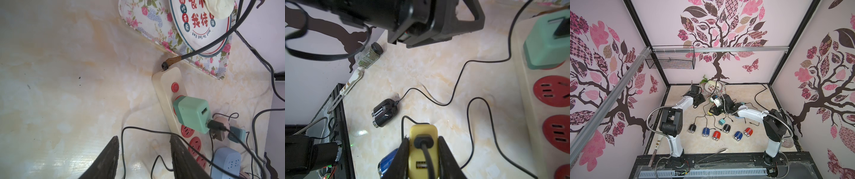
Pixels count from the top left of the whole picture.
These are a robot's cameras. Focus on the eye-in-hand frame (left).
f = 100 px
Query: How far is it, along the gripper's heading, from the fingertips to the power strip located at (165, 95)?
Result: 84 millimetres.
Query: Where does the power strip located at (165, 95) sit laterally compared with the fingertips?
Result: 39 millimetres to the right.
